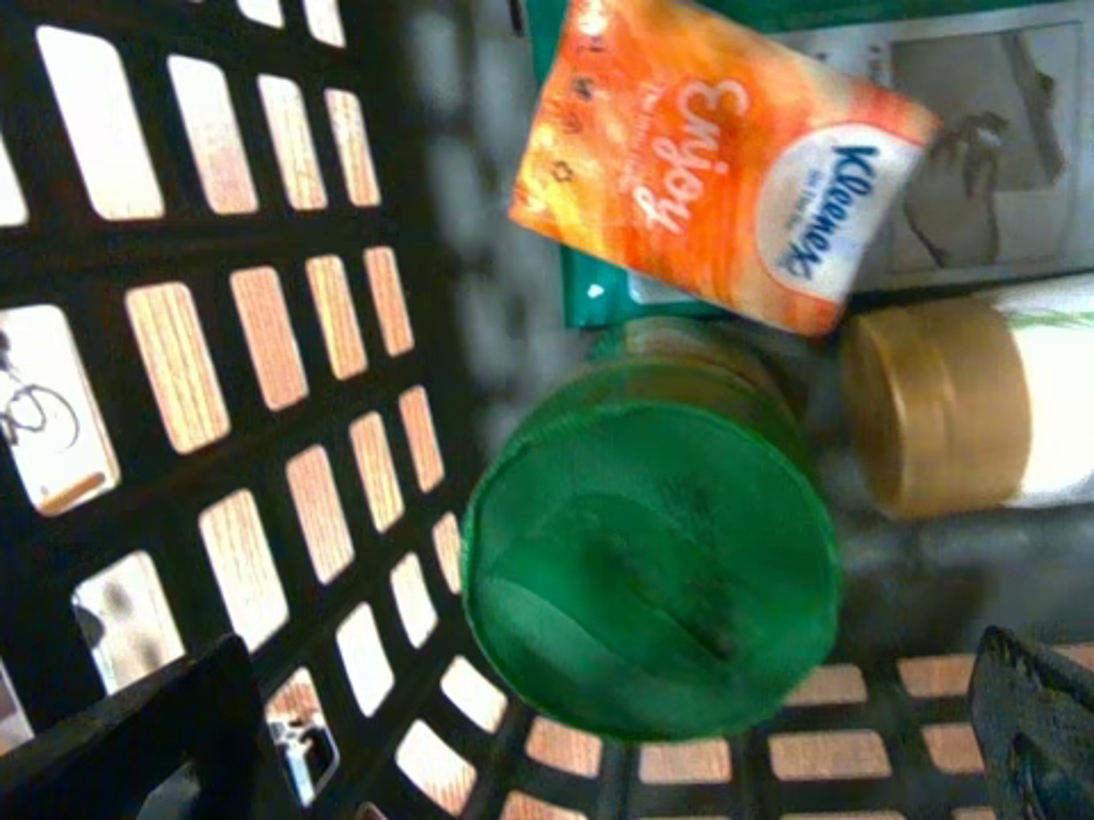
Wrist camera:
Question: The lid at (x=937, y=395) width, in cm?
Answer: 3.5 centimeters

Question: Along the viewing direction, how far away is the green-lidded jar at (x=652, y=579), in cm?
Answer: 12.0 centimeters

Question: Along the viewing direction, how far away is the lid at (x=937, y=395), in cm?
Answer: 14.5 centimeters

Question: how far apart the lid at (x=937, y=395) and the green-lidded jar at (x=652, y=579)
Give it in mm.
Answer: 69 millimeters

